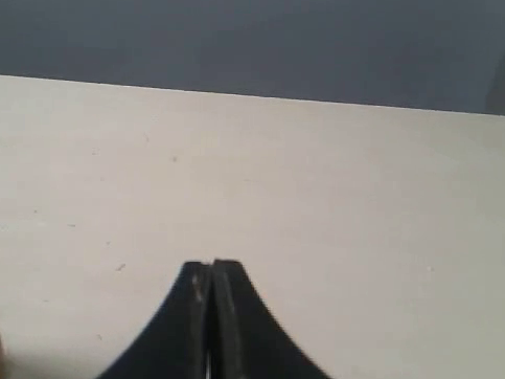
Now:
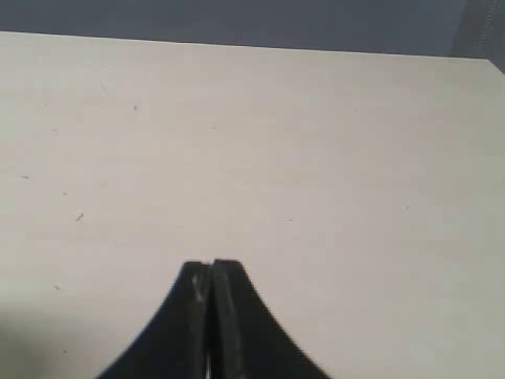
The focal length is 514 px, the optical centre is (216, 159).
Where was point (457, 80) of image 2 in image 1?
[487, 138]
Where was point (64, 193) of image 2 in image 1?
[107, 242]
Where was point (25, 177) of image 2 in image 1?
[72, 226]
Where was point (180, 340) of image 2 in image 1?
on the gripper
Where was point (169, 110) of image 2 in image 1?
[206, 162]
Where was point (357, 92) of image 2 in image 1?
[386, 148]
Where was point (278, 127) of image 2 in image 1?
[309, 182]
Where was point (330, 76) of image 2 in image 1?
[361, 131]
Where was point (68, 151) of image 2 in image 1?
[111, 201]
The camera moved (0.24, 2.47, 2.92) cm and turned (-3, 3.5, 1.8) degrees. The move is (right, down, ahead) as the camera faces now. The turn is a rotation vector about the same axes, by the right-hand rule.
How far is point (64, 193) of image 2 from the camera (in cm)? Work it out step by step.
Same point in image 1: (107, 242)
Lens distortion: small
With the camera's turn undone = (107, 242) rotated by (3, -3.5, -1.8) degrees = (77, 220)
Disparity in y = 220 − 193 = 27 px
Pixels from centre = 220 − 159 = 61 px
Depth = (focal length × move down − pixels from centre × move ahead) / disparity = (514 × 2.47 − 61 × 2.92) / 27 = (1269.58 − 178.12) / 27 = 1091.46 / 27 = 40.4 cm
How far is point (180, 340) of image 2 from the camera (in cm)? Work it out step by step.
Same point in image 1: it moves with the camera, so can't triangulate
Depth by eye ≈ 8.2 cm
